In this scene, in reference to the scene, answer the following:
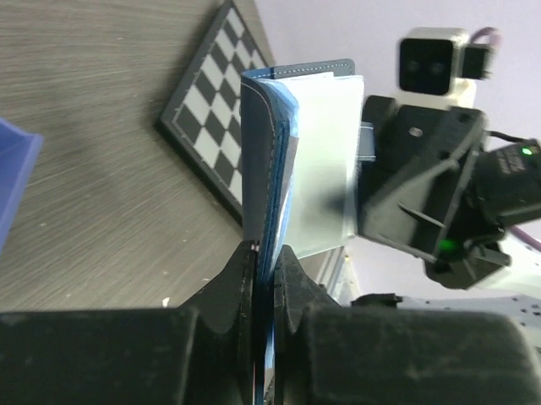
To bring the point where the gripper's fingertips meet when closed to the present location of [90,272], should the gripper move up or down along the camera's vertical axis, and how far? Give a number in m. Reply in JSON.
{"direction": "down", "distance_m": 0.035}

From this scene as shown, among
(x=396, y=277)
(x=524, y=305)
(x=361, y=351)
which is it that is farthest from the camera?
(x=396, y=277)

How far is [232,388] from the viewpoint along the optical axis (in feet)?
0.21

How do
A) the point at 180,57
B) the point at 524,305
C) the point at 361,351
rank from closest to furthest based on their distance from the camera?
the point at 361,351
the point at 180,57
the point at 524,305

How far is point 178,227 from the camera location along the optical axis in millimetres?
377

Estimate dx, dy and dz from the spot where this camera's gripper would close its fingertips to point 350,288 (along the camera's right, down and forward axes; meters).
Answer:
(0.194, 0.185, 0.718)

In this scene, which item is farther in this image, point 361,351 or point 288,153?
point 288,153

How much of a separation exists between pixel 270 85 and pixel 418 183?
0.12 meters

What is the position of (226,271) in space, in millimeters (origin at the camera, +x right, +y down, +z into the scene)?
(-13, 20, 107)

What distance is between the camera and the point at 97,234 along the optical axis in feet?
0.95

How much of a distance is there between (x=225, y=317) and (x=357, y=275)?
2.840ft

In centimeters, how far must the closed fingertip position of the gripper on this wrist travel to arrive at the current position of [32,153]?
12.4

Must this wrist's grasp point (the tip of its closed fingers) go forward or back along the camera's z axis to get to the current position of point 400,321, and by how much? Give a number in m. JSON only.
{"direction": "back", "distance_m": 0.116}

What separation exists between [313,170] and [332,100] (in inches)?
1.42

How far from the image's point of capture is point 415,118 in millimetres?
257

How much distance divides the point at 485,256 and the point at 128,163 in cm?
33.9

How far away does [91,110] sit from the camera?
1.008 ft

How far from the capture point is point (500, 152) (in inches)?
11.54

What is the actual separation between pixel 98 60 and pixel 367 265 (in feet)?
2.39

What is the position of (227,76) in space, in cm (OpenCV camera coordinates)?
(-5.8, -17.2, 49.6)

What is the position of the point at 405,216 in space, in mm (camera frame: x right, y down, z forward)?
(79, 8, 214)

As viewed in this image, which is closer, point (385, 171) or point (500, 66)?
point (385, 171)

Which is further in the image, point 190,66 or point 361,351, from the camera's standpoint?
point 190,66

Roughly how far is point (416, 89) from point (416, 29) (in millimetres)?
44

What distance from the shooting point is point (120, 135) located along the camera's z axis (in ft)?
1.08

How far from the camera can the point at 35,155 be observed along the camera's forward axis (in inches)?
7.00

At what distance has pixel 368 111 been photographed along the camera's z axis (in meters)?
0.26
